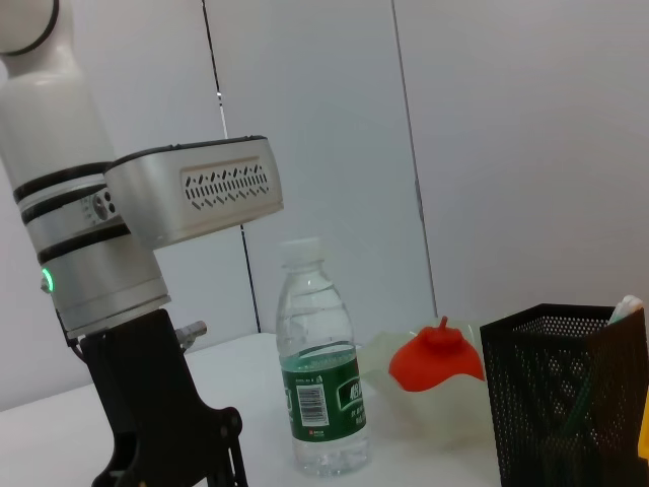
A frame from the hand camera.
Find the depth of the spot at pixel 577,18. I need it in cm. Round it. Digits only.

53

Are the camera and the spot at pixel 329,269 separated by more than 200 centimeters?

No

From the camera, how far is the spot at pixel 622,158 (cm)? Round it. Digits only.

53

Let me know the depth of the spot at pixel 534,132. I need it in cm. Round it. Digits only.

58

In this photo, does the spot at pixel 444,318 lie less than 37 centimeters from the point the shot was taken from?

No

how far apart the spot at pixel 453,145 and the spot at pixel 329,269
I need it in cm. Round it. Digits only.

28

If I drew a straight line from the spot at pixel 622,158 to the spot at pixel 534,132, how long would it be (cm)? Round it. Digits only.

9

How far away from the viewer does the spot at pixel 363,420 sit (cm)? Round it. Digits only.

47

